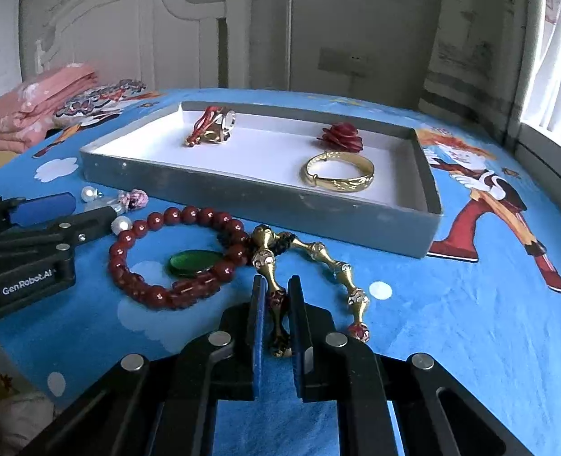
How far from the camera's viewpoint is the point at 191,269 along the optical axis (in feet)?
0.454

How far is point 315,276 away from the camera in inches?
5.74

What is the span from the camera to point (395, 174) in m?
0.237

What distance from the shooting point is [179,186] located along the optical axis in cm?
18.2

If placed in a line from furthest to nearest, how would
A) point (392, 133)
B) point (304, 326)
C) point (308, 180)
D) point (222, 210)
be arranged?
point (392, 133) → point (308, 180) → point (222, 210) → point (304, 326)

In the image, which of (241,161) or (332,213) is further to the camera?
(241,161)

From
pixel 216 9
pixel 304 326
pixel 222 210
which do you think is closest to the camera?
pixel 304 326

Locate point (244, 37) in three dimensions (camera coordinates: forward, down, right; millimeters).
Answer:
(840, -692, -128)

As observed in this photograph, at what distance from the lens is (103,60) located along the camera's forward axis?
989 mm

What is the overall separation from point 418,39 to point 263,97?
2.298ft

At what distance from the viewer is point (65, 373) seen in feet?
0.281

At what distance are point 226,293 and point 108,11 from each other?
1.488 m

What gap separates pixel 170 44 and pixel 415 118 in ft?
3.338

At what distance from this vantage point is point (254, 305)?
3.65 inches

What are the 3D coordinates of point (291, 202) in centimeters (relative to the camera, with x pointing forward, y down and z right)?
(16.0, -1.5, 0.6)

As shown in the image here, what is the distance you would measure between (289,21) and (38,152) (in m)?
0.834

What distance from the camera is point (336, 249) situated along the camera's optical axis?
0.163m

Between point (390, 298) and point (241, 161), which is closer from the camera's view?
point (390, 298)

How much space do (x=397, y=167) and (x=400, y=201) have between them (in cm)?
6.3

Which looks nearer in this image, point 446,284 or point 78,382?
point 78,382

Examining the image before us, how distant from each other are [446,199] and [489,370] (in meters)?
0.161

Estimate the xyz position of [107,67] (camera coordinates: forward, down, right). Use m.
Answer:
(1.007, -0.787, -0.853)

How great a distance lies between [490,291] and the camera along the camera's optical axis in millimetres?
133
